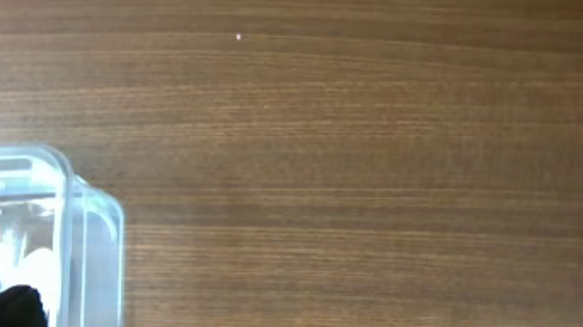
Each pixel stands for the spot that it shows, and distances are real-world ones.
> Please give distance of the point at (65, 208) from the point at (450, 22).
Roughly 26.3 cm.
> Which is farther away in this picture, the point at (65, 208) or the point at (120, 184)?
The point at (120, 184).
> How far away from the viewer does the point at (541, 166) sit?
Roughly 34.3 cm.
